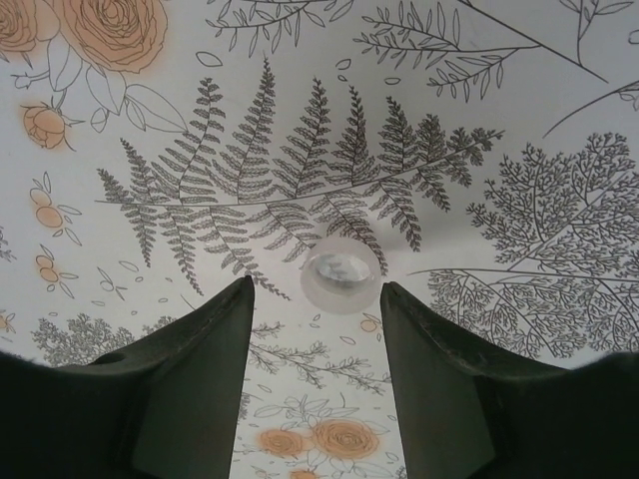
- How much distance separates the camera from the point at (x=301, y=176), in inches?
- 5.9 inches
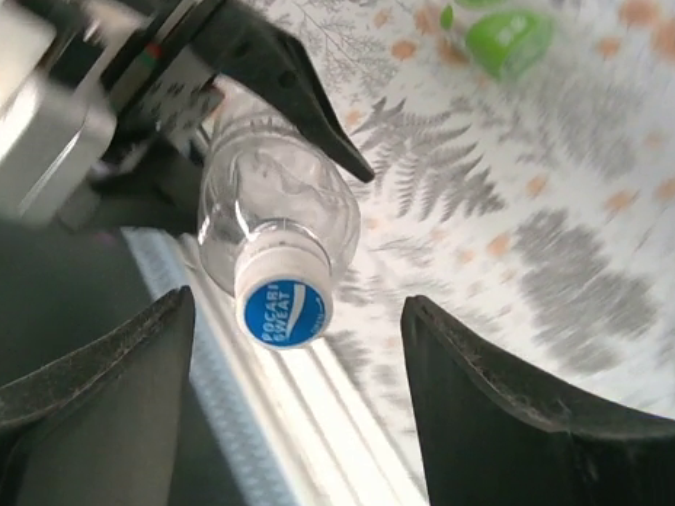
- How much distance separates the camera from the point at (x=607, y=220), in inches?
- 18.0 inches
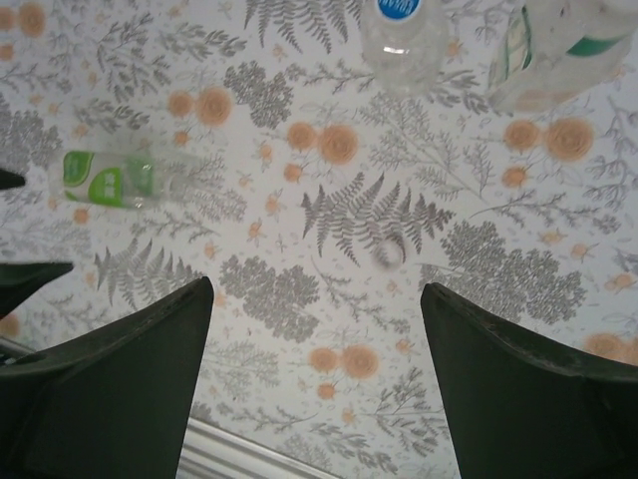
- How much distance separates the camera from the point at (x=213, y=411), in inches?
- 19.4 inches
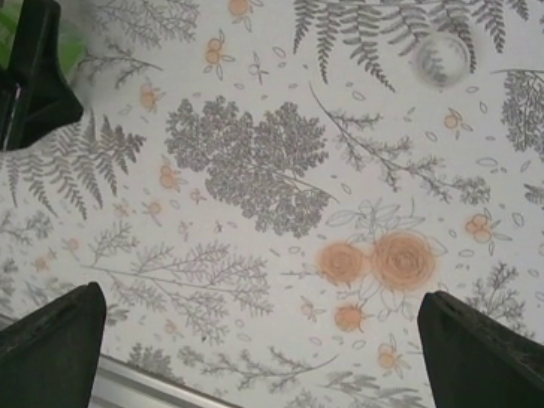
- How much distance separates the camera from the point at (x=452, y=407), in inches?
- 4.8 inches
